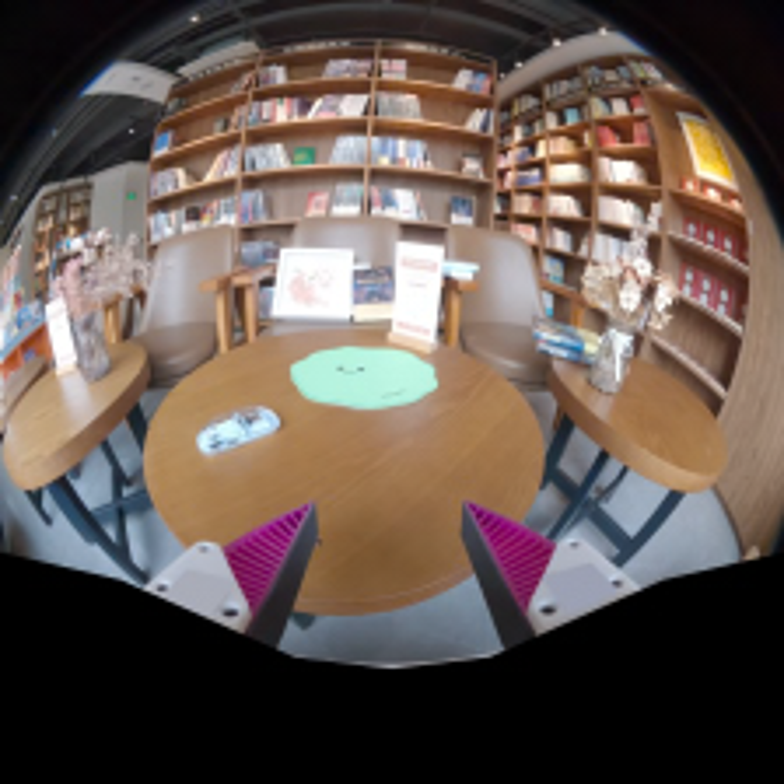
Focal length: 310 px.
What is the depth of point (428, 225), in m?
1.965
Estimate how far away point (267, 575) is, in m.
0.085
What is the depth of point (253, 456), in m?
0.332
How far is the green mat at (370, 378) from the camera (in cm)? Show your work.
Real span ≈ 24.5 cm
Endpoints: (292, 378), (435, 378)
Span in pixels = 435 - 292 = 143 px
Depth = focal length * real span / span in pixels = 310 * 24.5 / 143 = 53.1 cm
